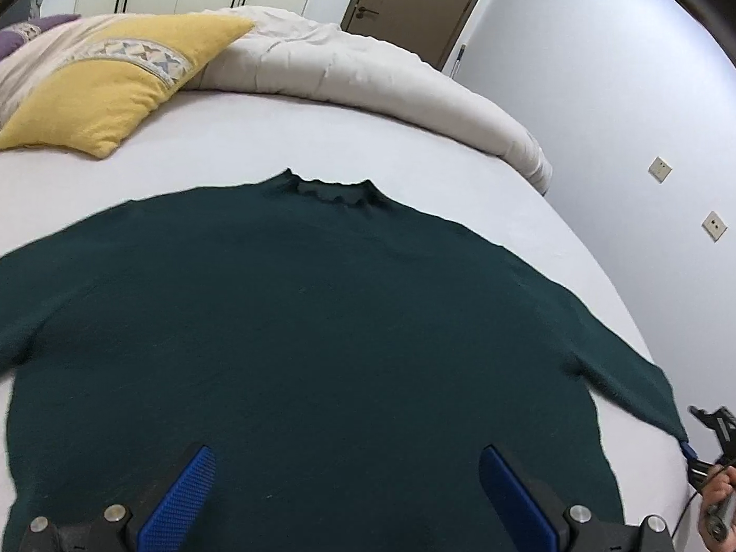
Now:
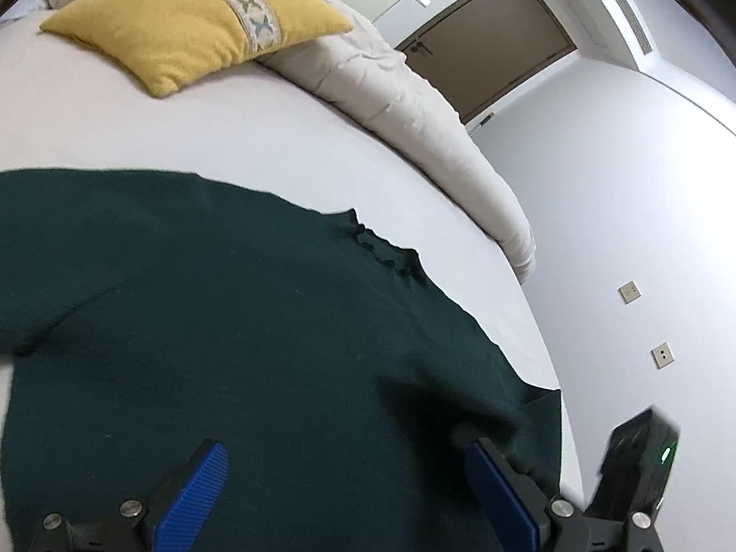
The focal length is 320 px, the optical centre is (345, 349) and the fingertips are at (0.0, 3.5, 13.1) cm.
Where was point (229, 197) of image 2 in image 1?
[161, 204]
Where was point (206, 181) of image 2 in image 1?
[139, 202]
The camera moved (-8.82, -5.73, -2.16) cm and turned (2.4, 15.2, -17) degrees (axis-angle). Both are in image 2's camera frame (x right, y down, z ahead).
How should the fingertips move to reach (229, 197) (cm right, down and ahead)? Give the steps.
In image 1: (161, 204)
Lens distortion: too large to triangulate
Depth ≈ 21.7 cm
Right of the camera ≈ -9.0 cm
Down from the camera ≈ -11.8 cm
From the fingertips = (right, down, depth) - fingertips = (-9.0, -11.8, 21.7) - (0.0, 3.5, 13.1) = (-9.0, -15.3, 8.6) cm
Between the fingers? no
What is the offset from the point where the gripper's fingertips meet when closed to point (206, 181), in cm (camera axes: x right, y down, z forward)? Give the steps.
In image 1: (139, 202)
Lens distortion: too large to triangulate
Depth ≈ 20.6 cm
Right of the camera ≈ -10.8 cm
Down from the camera ≈ -13.0 cm
From the fingertips = (right, down, depth) - fingertips = (-10.8, -13.0, 20.6) - (0.0, 3.5, 13.1) = (-10.8, -16.5, 7.5) cm
Between the fingers? no
